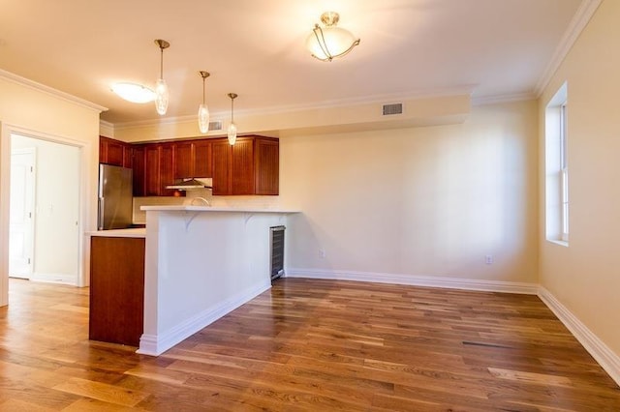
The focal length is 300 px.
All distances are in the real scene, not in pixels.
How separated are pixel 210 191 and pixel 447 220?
12.5 feet

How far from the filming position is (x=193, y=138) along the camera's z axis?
16.8ft

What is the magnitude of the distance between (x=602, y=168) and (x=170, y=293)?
10.9ft

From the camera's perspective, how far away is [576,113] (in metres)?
2.62

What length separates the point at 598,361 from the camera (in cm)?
215

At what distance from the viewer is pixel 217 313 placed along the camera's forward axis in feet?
9.84

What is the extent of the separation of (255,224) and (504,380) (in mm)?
2898

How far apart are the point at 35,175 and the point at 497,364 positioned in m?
6.39

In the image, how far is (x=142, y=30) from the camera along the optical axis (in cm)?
263

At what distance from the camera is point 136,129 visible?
5.35 metres

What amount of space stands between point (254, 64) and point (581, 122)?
3.04 metres

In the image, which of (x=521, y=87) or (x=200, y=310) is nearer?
(x=200, y=310)

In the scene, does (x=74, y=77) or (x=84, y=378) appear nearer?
(x=84, y=378)

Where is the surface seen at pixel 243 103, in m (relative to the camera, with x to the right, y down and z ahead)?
(-0.95, -1.48, 4.37)

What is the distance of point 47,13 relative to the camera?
2406 millimetres

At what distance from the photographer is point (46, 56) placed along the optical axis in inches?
122

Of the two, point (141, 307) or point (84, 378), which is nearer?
point (84, 378)

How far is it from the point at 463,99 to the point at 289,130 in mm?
2380

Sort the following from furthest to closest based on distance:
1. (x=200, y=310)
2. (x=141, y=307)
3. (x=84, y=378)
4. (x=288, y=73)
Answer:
(x=288, y=73)
(x=200, y=310)
(x=141, y=307)
(x=84, y=378)

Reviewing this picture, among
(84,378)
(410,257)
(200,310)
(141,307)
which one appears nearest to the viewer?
(84,378)

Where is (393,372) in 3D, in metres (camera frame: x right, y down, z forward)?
(0.56, 1.11, 2.02)

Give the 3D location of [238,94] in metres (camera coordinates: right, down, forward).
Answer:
(-0.95, -1.50, 4.07)

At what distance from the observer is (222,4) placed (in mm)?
2303
